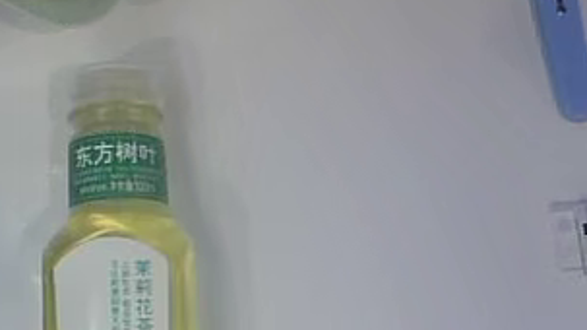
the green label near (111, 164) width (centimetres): 3
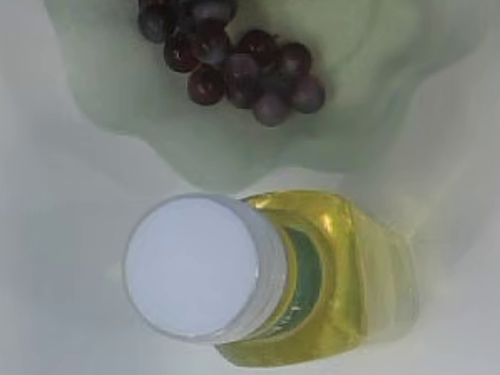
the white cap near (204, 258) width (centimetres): 4
